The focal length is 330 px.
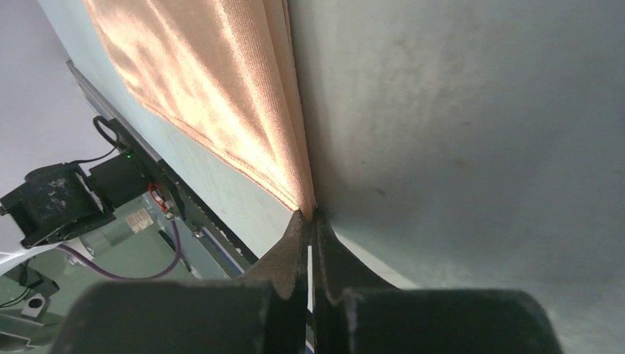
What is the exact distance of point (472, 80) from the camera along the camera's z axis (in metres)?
0.067

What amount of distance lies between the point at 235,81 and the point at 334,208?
6.7 cm

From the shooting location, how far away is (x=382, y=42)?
78 millimetres

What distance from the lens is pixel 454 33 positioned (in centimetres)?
6.5

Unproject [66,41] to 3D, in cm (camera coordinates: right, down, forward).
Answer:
(-35.3, -19.4, 46.6)

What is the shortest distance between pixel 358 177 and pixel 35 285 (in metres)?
0.963

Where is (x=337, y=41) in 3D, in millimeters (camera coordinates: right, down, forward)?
(7, -37, 89)

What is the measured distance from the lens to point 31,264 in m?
0.727

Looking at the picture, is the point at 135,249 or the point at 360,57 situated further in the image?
the point at 135,249

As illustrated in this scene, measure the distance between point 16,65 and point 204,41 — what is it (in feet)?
2.052

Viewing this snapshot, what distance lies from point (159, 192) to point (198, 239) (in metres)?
0.091

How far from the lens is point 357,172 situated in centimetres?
11.3

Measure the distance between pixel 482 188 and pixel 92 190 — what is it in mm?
466

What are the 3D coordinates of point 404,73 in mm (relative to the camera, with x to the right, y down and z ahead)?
(22, -25, 78)

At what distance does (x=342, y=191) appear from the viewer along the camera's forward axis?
0.415 ft

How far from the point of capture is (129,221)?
2.621 ft

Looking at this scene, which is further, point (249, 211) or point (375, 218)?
point (249, 211)

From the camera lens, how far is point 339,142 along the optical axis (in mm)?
112

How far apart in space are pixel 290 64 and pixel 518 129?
0.069 metres

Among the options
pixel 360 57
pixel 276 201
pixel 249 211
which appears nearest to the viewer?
pixel 360 57

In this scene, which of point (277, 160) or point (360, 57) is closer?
point (360, 57)

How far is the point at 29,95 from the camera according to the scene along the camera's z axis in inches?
22.93

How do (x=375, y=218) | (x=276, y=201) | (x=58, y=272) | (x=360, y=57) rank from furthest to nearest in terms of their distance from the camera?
1. (x=58, y=272)
2. (x=276, y=201)
3. (x=375, y=218)
4. (x=360, y=57)
